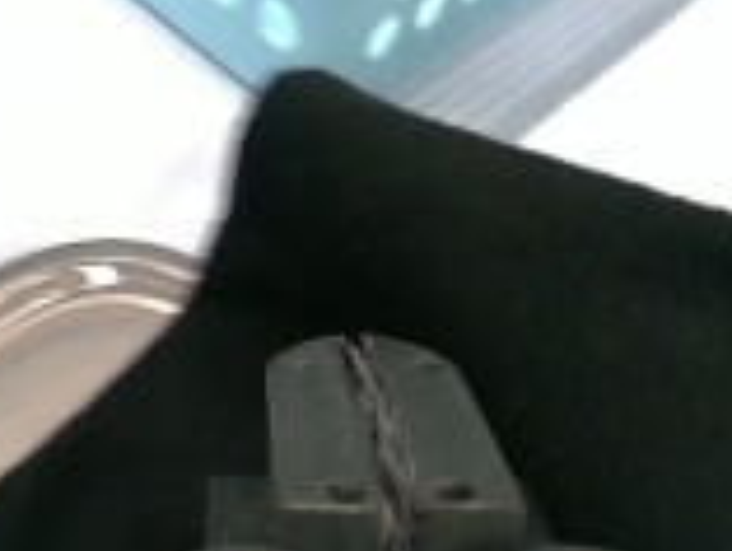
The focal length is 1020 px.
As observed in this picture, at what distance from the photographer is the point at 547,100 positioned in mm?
236

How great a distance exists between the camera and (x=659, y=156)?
233 mm

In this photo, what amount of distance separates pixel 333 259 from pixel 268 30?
8.1cm

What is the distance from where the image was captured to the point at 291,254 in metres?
0.125

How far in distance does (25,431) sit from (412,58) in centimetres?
11.5

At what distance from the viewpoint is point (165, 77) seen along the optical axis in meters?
0.210

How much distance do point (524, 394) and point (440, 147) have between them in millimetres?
32

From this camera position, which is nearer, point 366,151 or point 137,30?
point 366,151

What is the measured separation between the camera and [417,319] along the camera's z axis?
0.125 meters

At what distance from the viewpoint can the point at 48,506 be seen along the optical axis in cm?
12.5

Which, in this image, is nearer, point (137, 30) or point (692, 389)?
point (692, 389)

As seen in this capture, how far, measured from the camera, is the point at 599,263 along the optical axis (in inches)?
4.94

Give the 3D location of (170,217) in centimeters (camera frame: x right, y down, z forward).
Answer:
(-3.7, -1.1, 18.9)

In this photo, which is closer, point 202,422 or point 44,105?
point 202,422

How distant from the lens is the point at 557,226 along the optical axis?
12.7cm

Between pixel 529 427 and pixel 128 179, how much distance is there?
103mm

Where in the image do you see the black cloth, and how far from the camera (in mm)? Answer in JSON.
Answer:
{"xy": [519, 273], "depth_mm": 124}

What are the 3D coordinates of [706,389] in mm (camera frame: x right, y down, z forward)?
(39, 14, 123)
